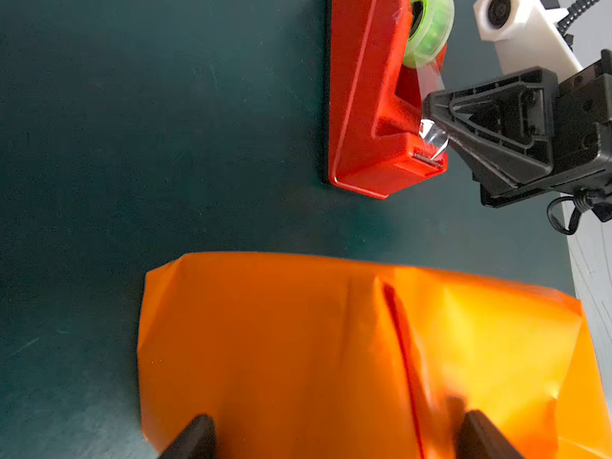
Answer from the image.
Input: the camera and pixel (312, 77) more than 0.11 m apart? Answer yes or no.
Output: Yes
Input: Camera-to-pixel (481, 87) range (meters)? Reply in plain English.
Output: The estimated depth of pixel (481, 87) from the camera is 0.206 m.
Input: Give the range difference of pixel (239, 161) relative to pixel (268, 392). Give it in meters. Reply in plain English.
Output: Subtracting the depth of pixel (268, 392) from that of pixel (239, 161) gives 0.115 m.
Input: By what amount is pixel (606, 72) deeper than pixel (29, 221) (meters)? Reply in plain English.
Output: Relative to the camera, pixel (606, 72) is deeper than pixel (29, 221) by 0.031 m.
Input: I want to know how far pixel (456, 123) is from the camera. Give it in meters. Reply in plain English.
Output: The range from the camera to pixel (456, 123) is 0.197 m.
Input: Pixel (312, 77) is how far from pixel (456, 123) (meters)? Reply in plain English.
Output: The 3D distance between pixel (456, 123) and pixel (312, 77) comes to 0.107 m.
